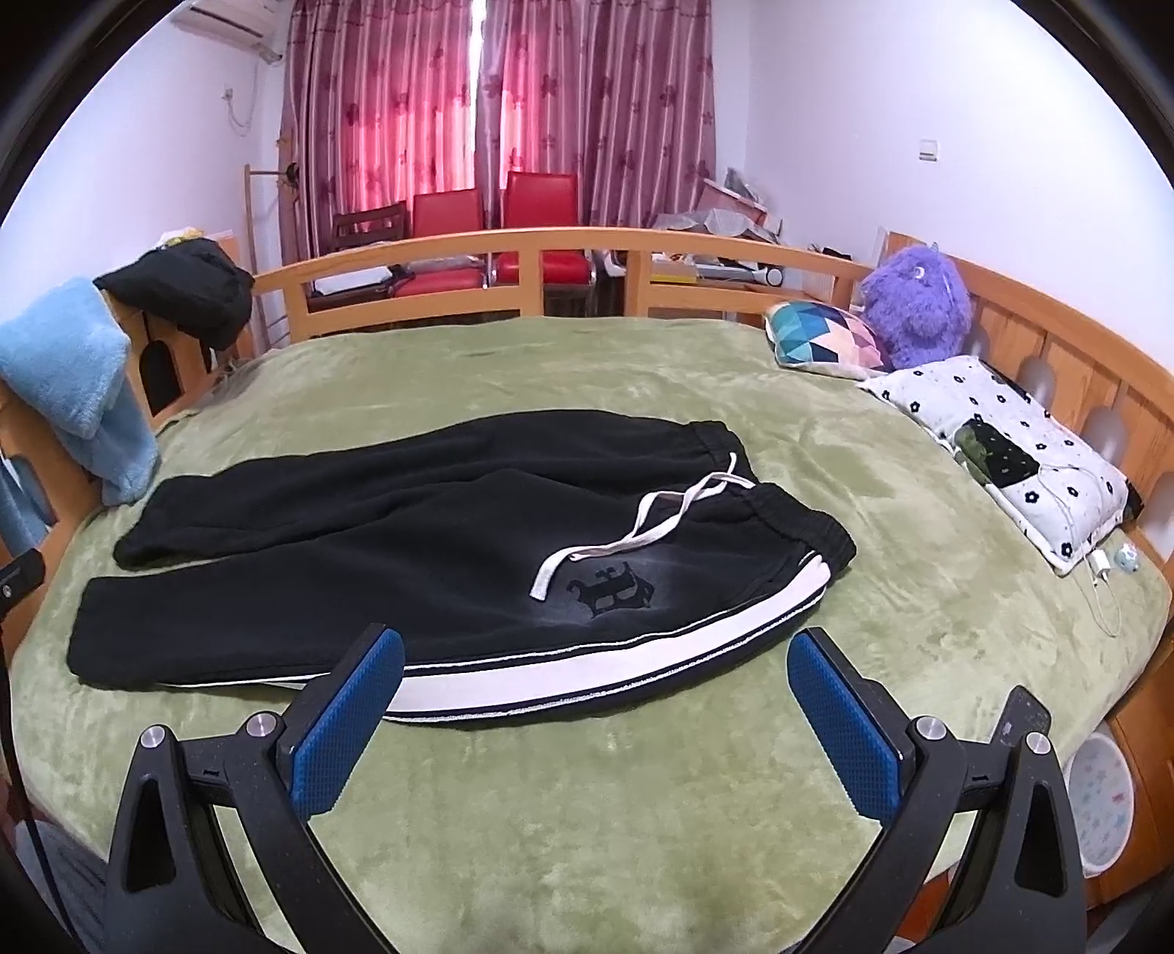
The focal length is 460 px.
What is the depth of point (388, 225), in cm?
184.8
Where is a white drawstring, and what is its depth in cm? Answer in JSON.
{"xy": [698, 492], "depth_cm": 52.3}
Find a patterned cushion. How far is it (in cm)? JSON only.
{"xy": [808, 332], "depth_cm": 97.0}
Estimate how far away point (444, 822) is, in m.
0.25
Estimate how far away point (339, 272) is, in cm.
93.7
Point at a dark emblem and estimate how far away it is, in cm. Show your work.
Location: (617, 591)
Endpoints: (579, 601), (646, 581)
Span in the image = sqrt((646 - 579)^2 + (601 - 581)^2) = 70 px
Physical span ≈ 6.5 cm
Depth = focal length * physical span / span in the image = 460 * 6.5 / 70 = 42.7 cm
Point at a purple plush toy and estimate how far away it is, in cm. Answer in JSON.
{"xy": [915, 296], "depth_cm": 89.4}
